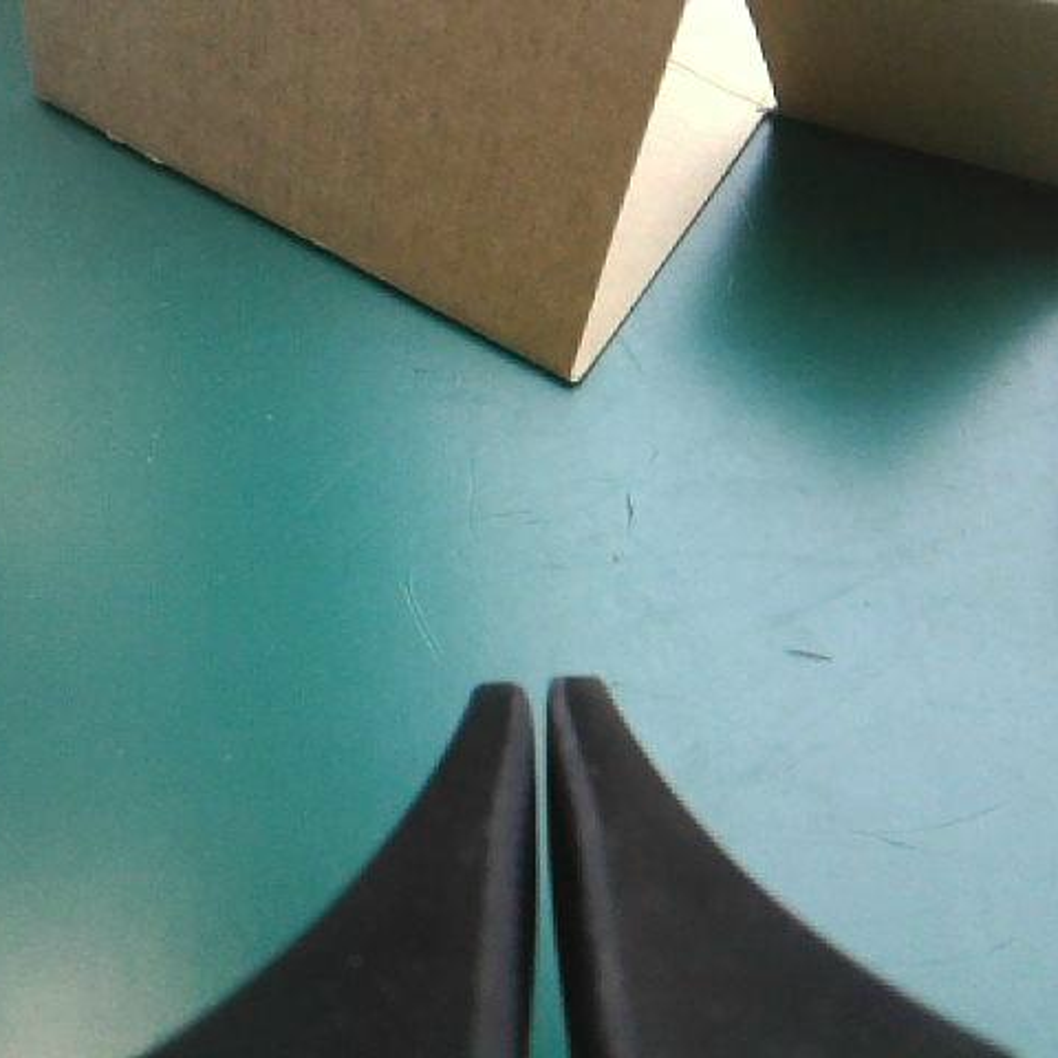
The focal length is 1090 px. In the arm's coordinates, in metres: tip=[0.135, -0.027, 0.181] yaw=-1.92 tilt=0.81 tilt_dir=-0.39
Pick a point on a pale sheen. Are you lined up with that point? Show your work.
Pale sheen: at (25, 1019)
Spot straight below the gripper: (516, 868)
Error right in the image ≈ -0.096 m
Error up in the image ≈ -0.024 m
Image right, in the arm's axes = (cos(yaw), sin(yaw)) = (cos(-1.92), sin(-1.92)) = (-0.342, -0.940)
Image up, in the arm's axes = (-sin(yaw), cos(yaw)) = (0.940, -0.342)
Move = error right * image right + error up * image up = -0.096 * (-0.342, -0.940) + (-0.024) * (0.940, -0.342) = (0.010, 0.098) m
New position = tip + move = (0.135, -0.027) + (0.010, 0.098) = (0.145, 0.071) m
Distance to move = sqrt(0.010^2 + 0.098^2) = 0.099 m
Lined up (within 0.02 m)? 0.099 >= 0.02, so no
